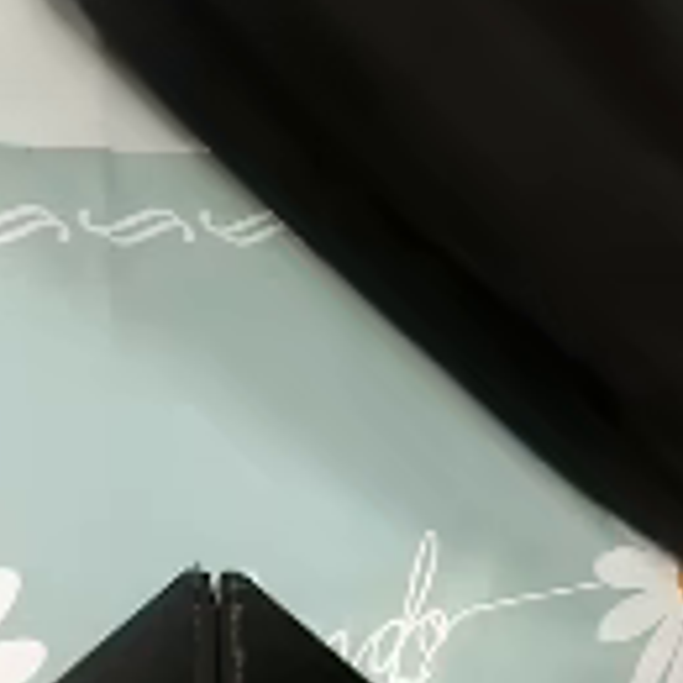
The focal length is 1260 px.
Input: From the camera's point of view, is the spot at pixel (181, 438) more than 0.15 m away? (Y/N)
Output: Y.
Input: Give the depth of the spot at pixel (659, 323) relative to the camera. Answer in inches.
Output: 16.1 in.
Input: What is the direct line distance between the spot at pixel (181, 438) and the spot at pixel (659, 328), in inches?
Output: 6.7 in.
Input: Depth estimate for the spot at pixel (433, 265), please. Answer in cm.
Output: 36.7 cm.
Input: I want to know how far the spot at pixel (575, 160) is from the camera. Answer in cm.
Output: 38.9 cm.
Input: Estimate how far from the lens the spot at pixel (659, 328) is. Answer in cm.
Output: 40.9 cm.
